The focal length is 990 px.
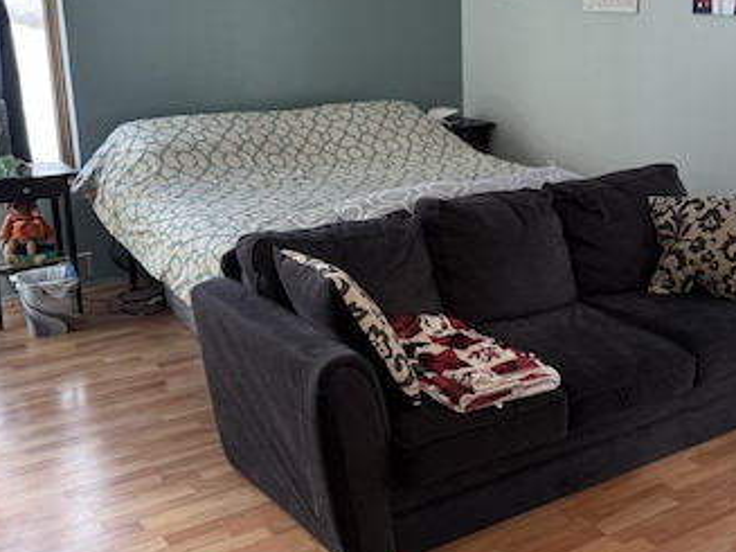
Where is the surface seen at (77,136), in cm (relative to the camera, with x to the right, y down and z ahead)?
(-144, -70, 515)

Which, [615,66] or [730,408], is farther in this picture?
[615,66]

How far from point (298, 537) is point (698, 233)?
5.78 feet

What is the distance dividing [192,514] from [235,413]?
32 centimetres

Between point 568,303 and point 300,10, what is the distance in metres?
2.79

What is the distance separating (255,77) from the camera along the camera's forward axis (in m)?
5.51

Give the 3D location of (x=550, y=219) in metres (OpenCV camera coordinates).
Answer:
(0.66, -0.20, 3.52)

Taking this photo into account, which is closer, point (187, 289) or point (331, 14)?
point (187, 289)

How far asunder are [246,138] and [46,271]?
113 centimetres

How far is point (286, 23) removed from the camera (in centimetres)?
552

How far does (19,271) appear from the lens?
4774 millimetres

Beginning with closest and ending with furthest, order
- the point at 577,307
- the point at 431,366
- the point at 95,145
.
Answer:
the point at 431,366 → the point at 577,307 → the point at 95,145

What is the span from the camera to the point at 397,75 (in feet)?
19.5

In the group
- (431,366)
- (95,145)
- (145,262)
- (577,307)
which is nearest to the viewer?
(431,366)

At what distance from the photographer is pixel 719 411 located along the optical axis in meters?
3.30

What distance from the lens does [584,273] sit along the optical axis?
11.8 ft

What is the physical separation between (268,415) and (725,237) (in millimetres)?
1737

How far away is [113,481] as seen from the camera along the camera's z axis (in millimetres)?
3311

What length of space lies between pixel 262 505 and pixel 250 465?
0.14 metres

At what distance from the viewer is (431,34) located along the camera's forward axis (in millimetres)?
5979

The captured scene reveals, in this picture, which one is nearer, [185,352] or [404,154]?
[185,352]

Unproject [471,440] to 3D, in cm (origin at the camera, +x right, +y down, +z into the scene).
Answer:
(28, 44, 267)

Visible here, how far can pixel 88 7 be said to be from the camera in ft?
16.4
